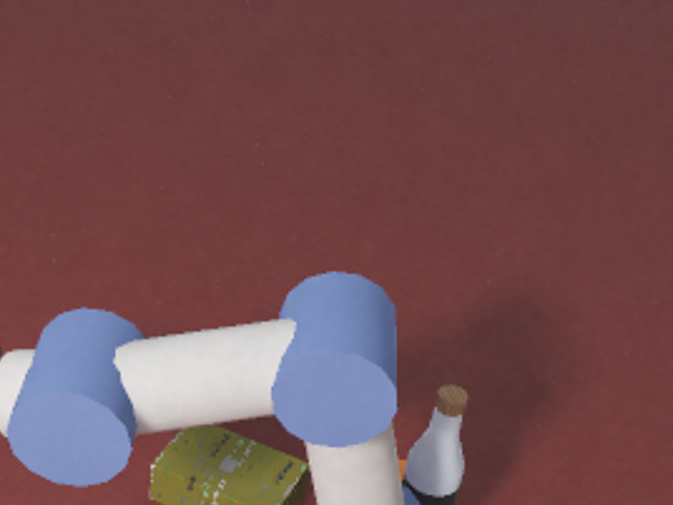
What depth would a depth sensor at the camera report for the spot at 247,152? 205cm.
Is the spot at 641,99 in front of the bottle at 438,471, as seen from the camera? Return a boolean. False
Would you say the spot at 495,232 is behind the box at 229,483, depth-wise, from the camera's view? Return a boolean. True
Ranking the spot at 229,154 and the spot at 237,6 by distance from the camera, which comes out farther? The spot at 237,6.
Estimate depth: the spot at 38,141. 199cm.
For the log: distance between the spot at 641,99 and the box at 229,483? 145cm.
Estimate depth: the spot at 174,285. 169cm.
